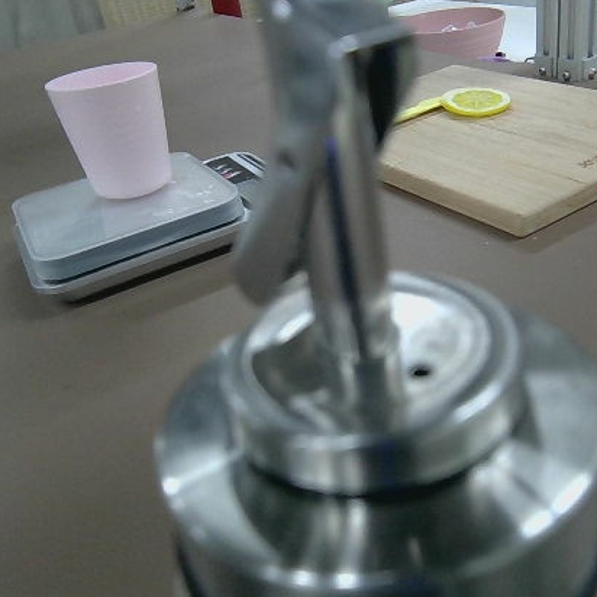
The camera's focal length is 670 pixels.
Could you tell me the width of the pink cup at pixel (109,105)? It measures about 6.4 centimeters.
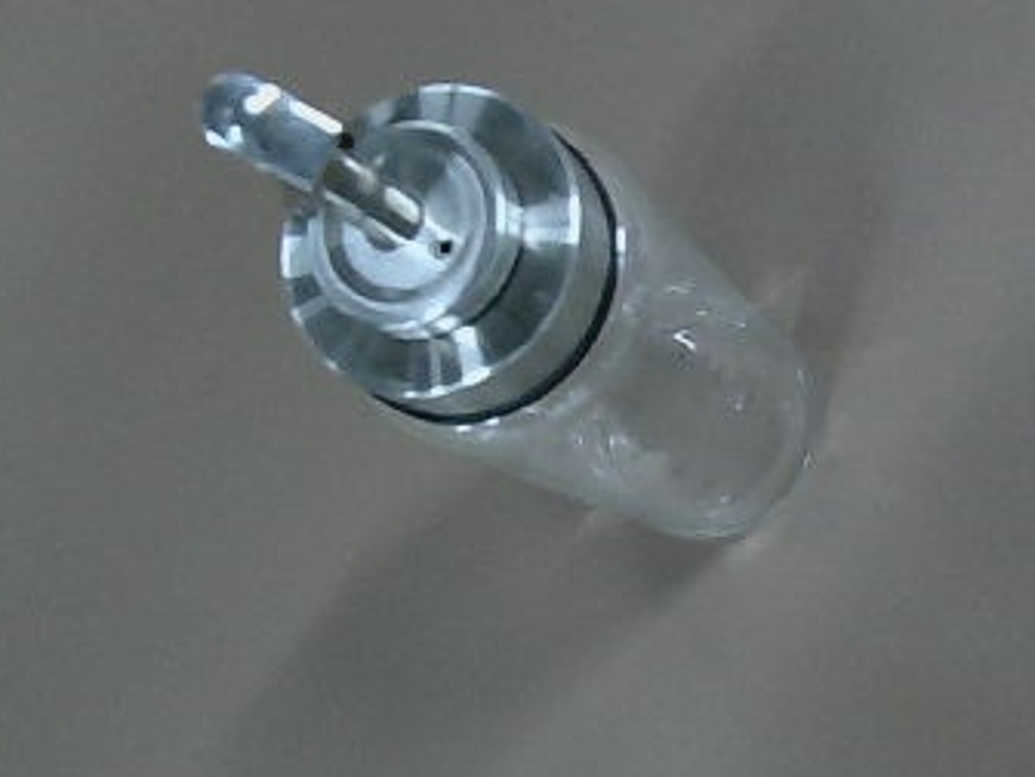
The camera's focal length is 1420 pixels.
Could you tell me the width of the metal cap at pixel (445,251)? It measures about 5.3 centimeters.
